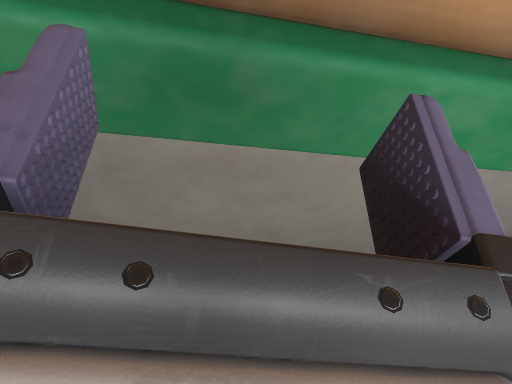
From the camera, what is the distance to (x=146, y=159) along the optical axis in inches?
73.17

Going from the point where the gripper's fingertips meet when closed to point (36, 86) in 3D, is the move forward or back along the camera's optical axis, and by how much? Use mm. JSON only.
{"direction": "back", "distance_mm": 40}

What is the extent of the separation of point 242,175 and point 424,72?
1.749 m

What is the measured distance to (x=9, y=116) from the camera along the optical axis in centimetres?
8.2

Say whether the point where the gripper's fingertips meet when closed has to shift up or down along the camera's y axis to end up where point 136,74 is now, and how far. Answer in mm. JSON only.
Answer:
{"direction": "up", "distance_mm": 53}

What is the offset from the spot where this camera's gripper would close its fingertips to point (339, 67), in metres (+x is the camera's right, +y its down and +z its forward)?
(0.061, -0.060, 0.146)

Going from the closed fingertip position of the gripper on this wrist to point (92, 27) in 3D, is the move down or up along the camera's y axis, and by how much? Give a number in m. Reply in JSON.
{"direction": "up", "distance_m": 0.073}

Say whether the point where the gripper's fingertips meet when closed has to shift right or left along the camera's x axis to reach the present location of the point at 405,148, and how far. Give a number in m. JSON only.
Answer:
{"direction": "right", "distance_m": 0.048}

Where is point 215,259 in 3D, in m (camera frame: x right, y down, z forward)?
(-0.007, 0.011, 0.066)

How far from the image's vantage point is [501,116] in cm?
32.9

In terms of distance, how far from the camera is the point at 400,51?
0.292m

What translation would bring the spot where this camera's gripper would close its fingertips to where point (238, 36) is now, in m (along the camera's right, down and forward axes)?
(-0.009, -0.075, 0.130)

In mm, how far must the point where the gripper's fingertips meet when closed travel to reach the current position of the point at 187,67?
154

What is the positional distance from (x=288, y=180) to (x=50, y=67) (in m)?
2.015

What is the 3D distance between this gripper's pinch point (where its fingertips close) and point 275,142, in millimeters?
214

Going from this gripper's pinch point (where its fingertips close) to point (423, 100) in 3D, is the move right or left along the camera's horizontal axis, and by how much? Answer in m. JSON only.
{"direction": "right", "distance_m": 0.054}

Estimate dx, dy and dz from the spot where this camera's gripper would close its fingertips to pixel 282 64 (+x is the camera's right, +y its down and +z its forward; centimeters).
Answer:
(2.1, -6.0, 14.0)

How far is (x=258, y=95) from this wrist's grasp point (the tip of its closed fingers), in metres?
0.169

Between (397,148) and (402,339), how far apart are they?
0.240ft

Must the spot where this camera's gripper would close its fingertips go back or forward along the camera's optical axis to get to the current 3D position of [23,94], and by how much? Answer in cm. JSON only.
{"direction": "back", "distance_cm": 4.3}
